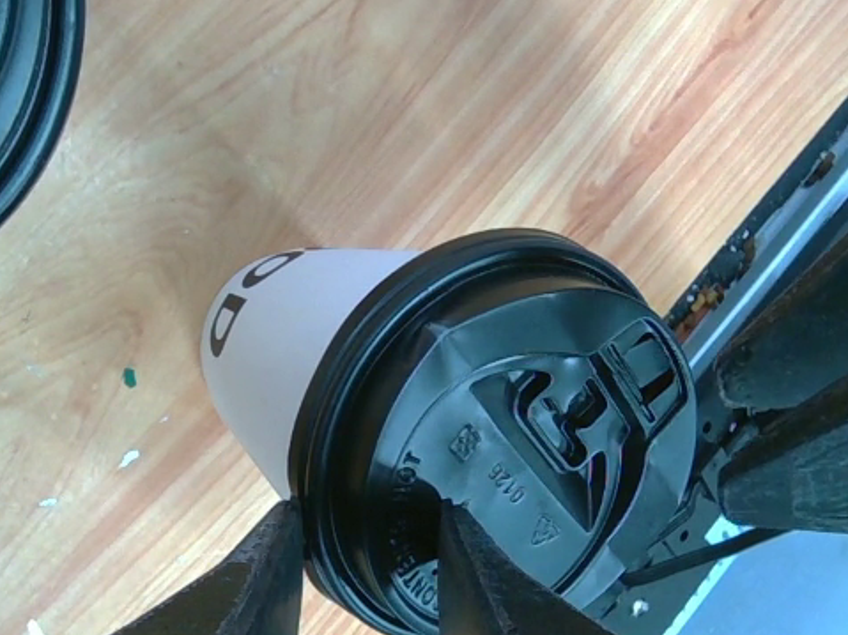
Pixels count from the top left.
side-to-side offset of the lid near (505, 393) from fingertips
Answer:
1.0 inches right
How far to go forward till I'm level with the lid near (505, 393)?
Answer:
0.7 inches
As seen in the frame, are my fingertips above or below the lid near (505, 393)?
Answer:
below
